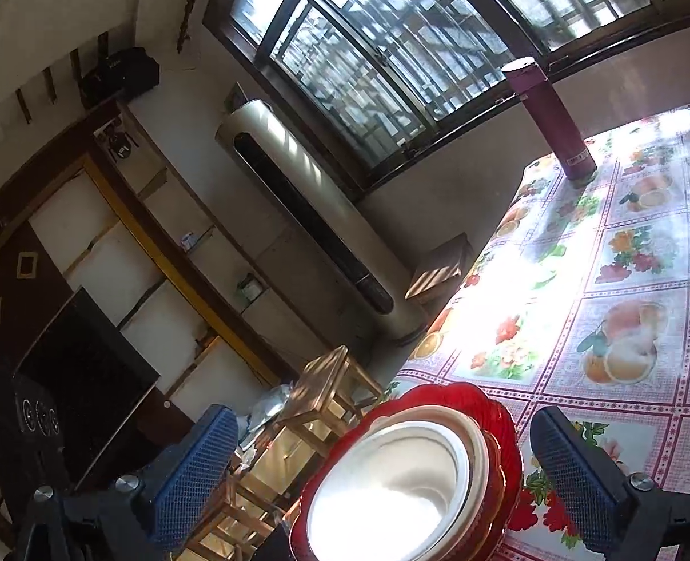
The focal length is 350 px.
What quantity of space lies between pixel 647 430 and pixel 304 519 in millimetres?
268

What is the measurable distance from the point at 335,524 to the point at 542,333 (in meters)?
0.247

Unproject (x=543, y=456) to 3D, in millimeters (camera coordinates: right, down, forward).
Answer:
(60, 53, 86)

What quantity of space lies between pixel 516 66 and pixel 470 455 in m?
0.552

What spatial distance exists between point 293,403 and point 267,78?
186.0cm

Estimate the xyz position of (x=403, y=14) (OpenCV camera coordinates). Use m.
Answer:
(0.226, -1.228, 1.263)

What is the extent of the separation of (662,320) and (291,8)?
2124 millimetres

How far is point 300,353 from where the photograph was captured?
205.7cm

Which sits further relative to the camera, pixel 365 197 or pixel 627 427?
pixel 365 197

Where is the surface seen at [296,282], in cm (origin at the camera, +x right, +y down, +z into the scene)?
(-28.5, 0.9, 208.5)

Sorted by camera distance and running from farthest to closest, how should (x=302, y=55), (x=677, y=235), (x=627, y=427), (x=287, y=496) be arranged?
1. (x=302, y=55)
2. (x=287, y=496)
3. (x=677, y=235)
4. (x=627, y=427)

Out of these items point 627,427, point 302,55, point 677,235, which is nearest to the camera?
point 627,427

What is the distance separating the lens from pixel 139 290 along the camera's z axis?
1.765 metres

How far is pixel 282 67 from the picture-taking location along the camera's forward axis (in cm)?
192.2

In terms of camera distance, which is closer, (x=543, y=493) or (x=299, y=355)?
(x=543, y=493)

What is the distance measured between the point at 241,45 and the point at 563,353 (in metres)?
2.431

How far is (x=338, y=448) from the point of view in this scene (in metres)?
0.298

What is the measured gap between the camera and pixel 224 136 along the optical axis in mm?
1801

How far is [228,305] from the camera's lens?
192.2cm

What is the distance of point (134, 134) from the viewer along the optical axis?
1.778 meters

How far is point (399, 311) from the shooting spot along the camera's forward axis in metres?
2.021

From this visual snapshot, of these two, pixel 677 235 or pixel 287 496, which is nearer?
pixel 677 235

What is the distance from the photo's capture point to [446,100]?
146.6 cm
